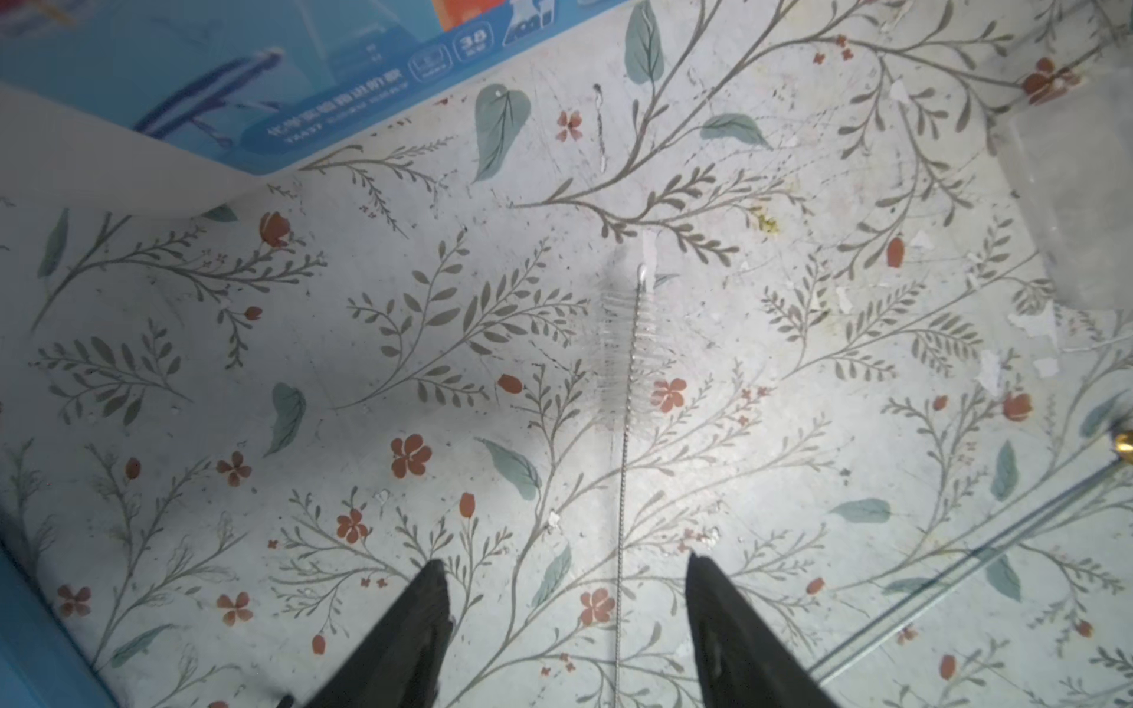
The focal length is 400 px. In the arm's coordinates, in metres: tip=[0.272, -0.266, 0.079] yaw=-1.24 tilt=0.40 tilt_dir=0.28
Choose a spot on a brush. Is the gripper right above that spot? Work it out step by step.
Brush: at (632, 343)
Where the gripper would land: (559, 479)
Gap right in the image ≈ 0.028 m
Gap up in the image ≈ 0.052 m
Image right, in the arm's axes = (cos(yaw), sin(yaw)) = (cos(-1.24), sin(-1.24)) = (0.325, -0.946)
Image up, in the arm's axes = (-sin(yaw), cos(yaw)) = (0.946, 0.325)
Move = gap right × image right + gap up × image up = 0.028 × (0.325, -0.946) + 0.052 × (0.946, 0.325) = (0.058, -0.010) m
Goal = tip + move = (0.272, -0.266) + (0.058, -0.010) = (0.330, -0.276) m
Distance to move = √(0.058² + (-0.010)²) = 0.059 m
Lined up (within 0.02 m)? 0.059 ≥ 0.02, so no
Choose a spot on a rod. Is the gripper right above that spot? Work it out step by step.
Rod: at (974, 555)
Where the gripper would land: (559, 479)
Gap right in the image ≈ 0.176 m
Gap up in the image ≈ -0.033 m
Image right, in the arm's axes = (cos(yaw), sin(yaw)) = (cos(-1.24), sin(-1.24)) = (0.325, -0.946)
Image up, in the arm's axes = (-sin(yaw), cos(yaw)) = (0.946, 0.325)
Move = gap right × image right + gap up × image up = 0.176 × (0.325, -0.946) + (-0.033) × (0.946, 0.325) = (0.026, -0.177) m
Goal = tip + move = (0.272, -0.266) + (0.026, -0.177) = (0.298, -0.443) m
Distance to move = √(0.026² + (-0.177)²) = 0.179 m
Lined up (within 0.02 m)? 0.179 ≥ 0.02, so no
